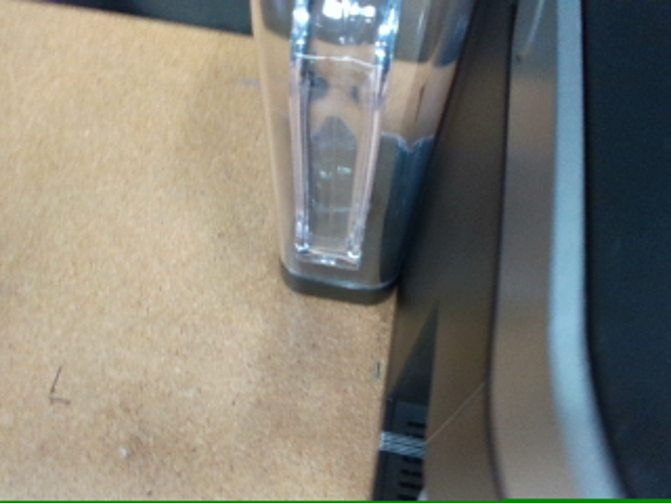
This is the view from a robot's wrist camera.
Tell me how far into the scene the point at 189,17 sits, measured from the camera. Measure in mm. Return JSON.
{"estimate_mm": 523}
Tell me how far into the scene the point at 571,49 sits, measured from the camera. Measure in mm. Return JSON.
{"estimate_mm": 116}
Tell me how far into the scene the point at 648,235 sits, measured from the camera. Measure in mm. Return JSON.
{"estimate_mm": 99}
Tell me how far into the scene the point at 263,244 sits, measured from the camera. Measure in mm. Return JSON.
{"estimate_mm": 436}
Tell me how far into the scene the point at 103,235 sits, measured from the camera. Measure in mm. Return JSON.
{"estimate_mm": 433}
Tell me how far into the scene the point at 229,223 sits, measured from the camera. Measure in mm. Return JSON.
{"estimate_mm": 441}
Quick one: depth of the point at 542,472 in mm? Return JSON.
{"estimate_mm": 95}
Kindly provide the distance between the point at 229,223 and the point at 103,235. Measure in mm. Return JSON.
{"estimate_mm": 83}
